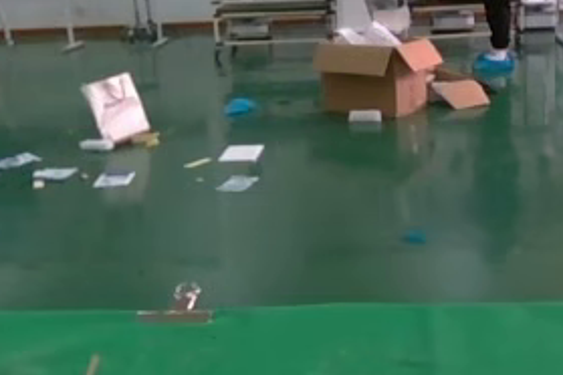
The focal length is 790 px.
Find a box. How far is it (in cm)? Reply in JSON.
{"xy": [366, 77], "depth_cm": 417.0}
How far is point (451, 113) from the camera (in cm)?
445.7
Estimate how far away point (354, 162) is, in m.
3.657
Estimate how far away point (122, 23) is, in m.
6.144
